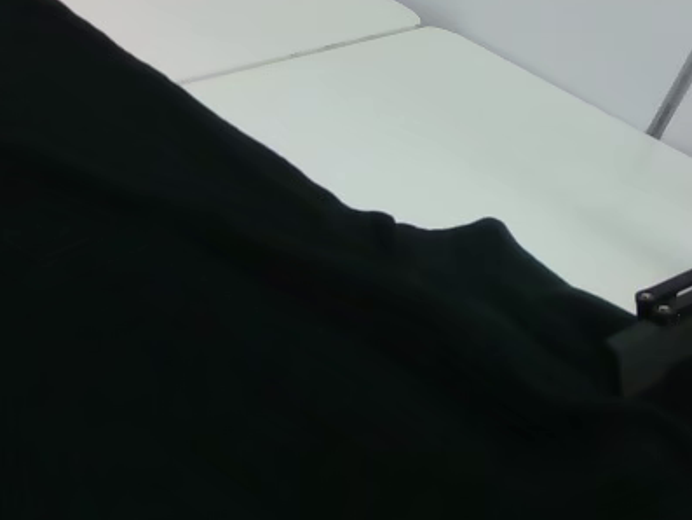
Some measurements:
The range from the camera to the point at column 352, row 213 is 0.499 metres.
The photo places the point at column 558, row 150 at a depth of 0.706 metres.
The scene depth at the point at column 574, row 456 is 0.401 metres.
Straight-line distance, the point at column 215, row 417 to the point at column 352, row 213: 0.170 metres.
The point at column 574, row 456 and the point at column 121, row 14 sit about 0.375 metres from each other.
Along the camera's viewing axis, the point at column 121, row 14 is 0.618 metres out.
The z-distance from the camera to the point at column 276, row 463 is 0.345 metres.
